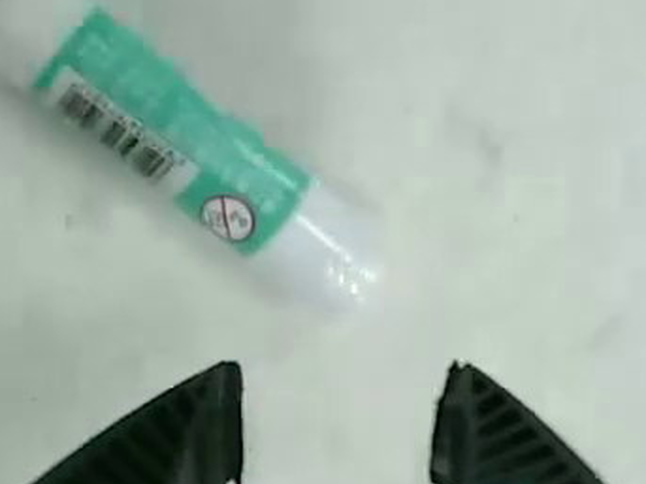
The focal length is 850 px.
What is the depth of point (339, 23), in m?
0.161
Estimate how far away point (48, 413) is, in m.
0.169
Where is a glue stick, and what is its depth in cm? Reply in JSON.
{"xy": [51, 42], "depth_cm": 15.2}
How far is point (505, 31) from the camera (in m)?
0.166
